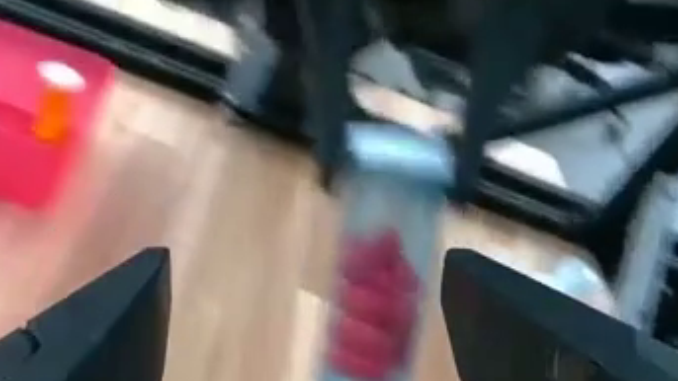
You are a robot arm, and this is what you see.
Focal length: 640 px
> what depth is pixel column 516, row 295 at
around 8.9 centimeters
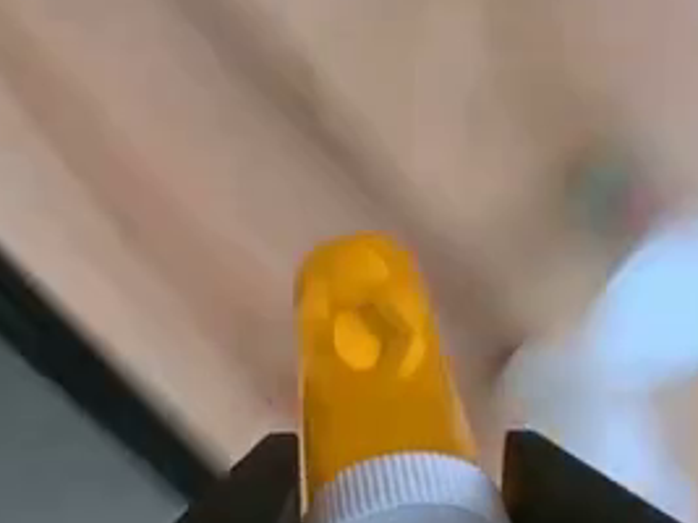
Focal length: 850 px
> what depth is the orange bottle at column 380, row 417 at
around 9.9 centimeters
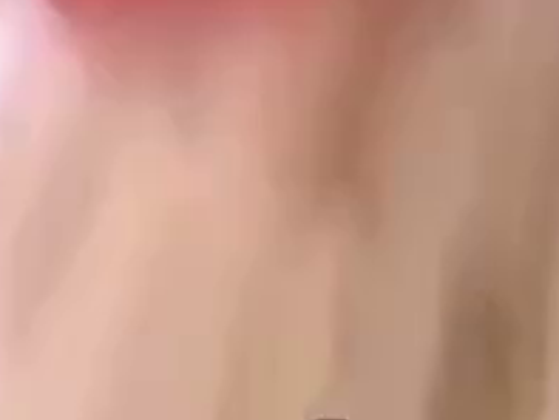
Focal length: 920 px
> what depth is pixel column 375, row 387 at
around 32.4 centimeters
